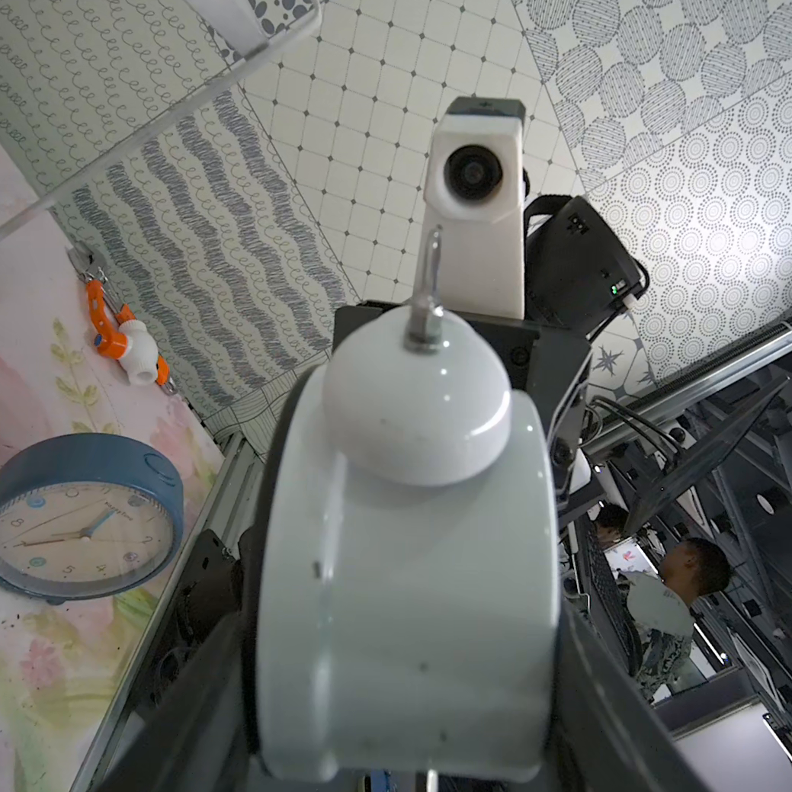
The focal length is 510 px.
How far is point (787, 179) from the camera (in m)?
0.71
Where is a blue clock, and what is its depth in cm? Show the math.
Location: (77, 530)
Edge pixels: (47, 600), (122, 436)
Span in the image = sqrt((122 - 47)^2 + (600 - 436)^2) = 180 px
Actual span: about 13.2 cm
Depth = focal length * actual span / span in the image = 510 * 13.2 / 180 = 37.4 cm
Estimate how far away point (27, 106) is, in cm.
64.3
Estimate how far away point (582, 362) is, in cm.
18.8
